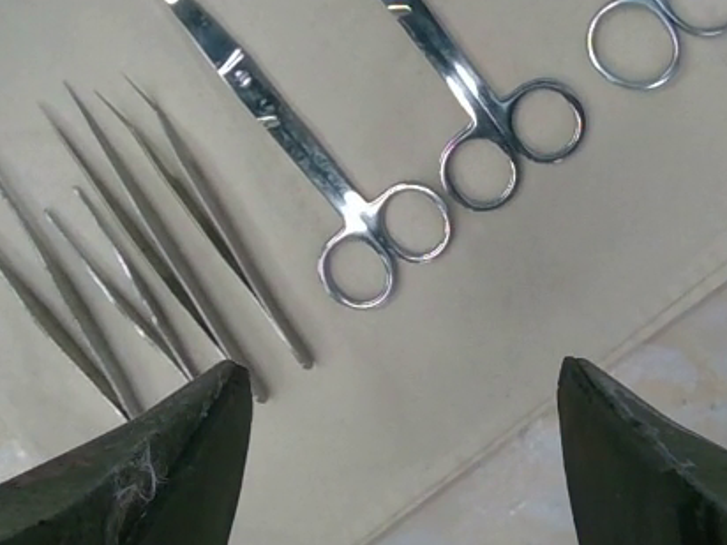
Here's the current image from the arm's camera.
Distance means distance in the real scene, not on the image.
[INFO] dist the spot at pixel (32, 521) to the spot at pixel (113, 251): 218 millimeters
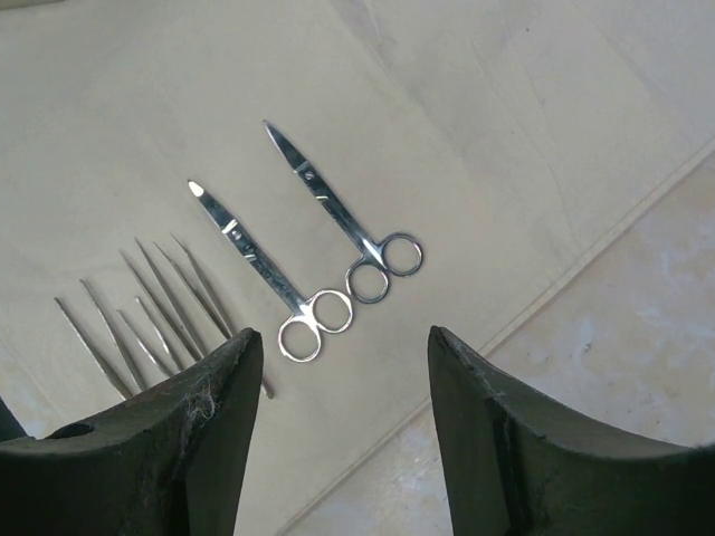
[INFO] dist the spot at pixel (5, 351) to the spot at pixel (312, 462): 206 millimeters
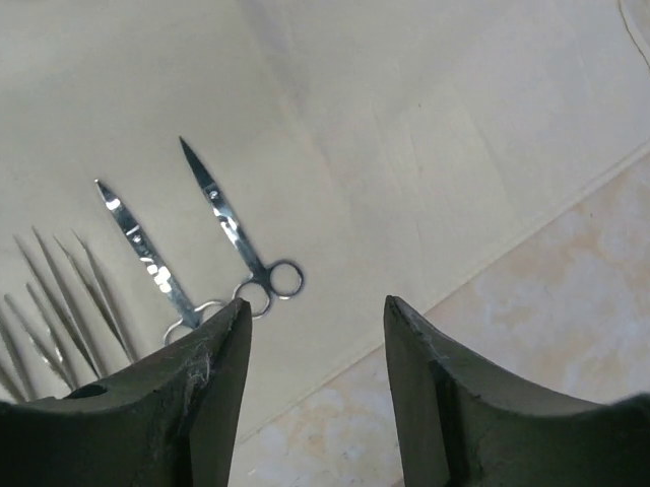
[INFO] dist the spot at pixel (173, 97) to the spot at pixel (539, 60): 297 millimeters
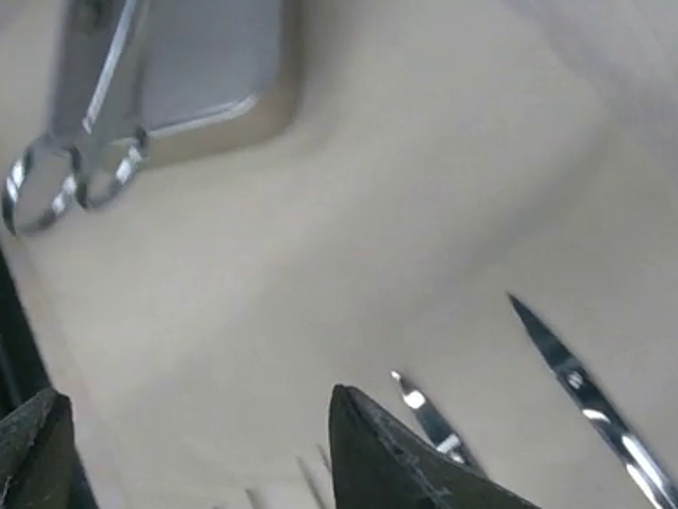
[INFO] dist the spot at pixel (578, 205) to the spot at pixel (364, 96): 128 millimeters
